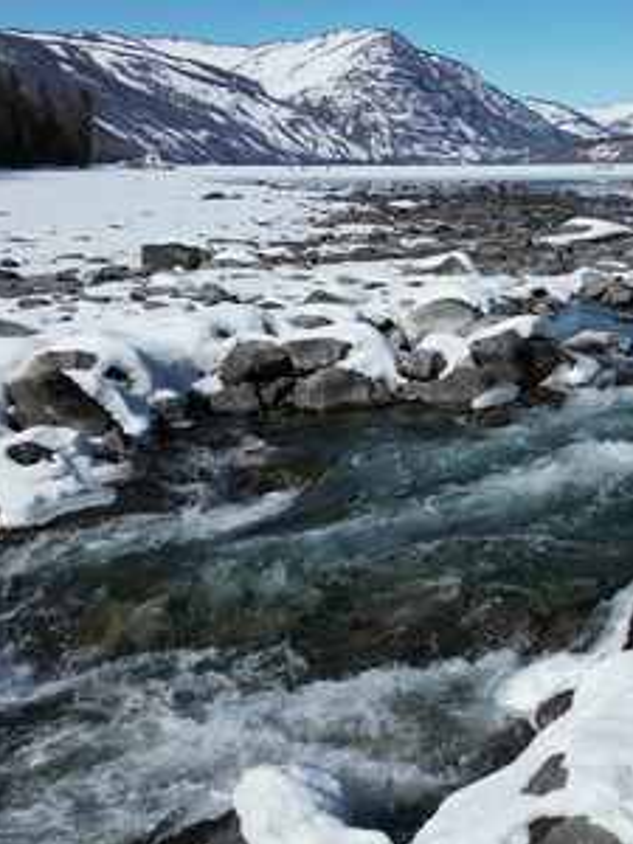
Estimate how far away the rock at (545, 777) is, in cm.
587.5
